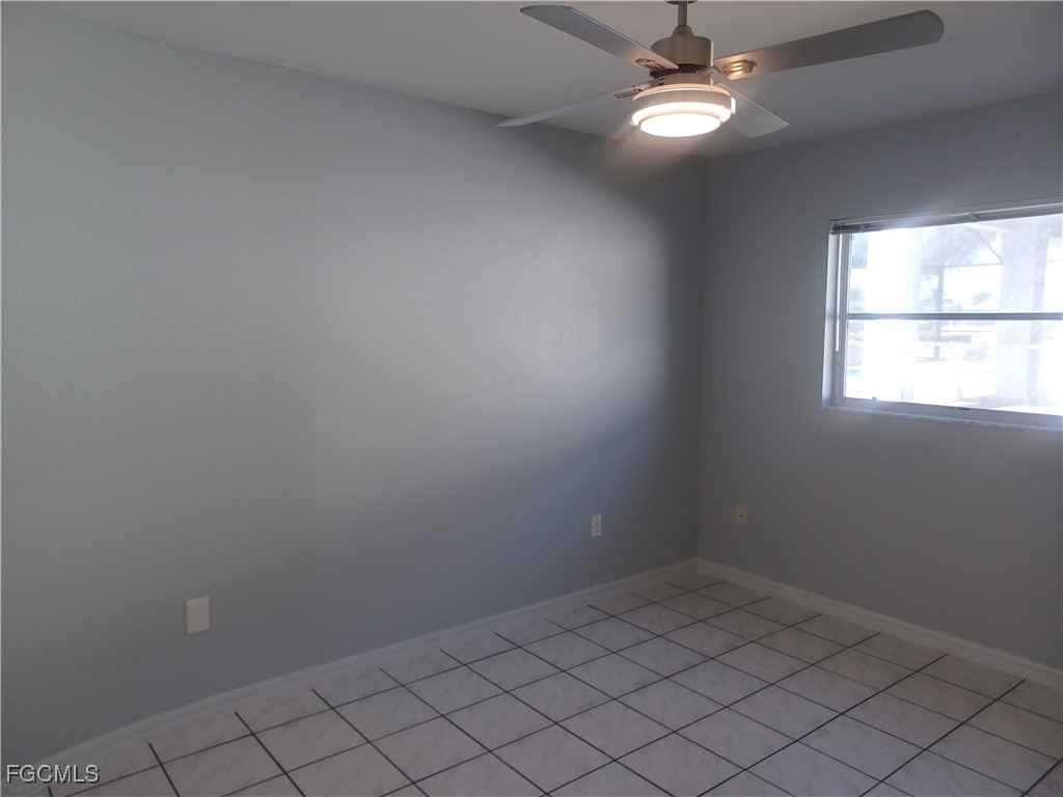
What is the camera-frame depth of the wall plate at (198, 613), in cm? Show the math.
Opposite edges: (197, 598), (197, 633)
Actual size across the view ≈ 13.0 cm
Size in pixels = 633 - 598 = 35 px
Focal length ≈ 770 px
Distance = focal length · actual size / size in pixels = 770 · 13.0 / 35 = 286.0 cm
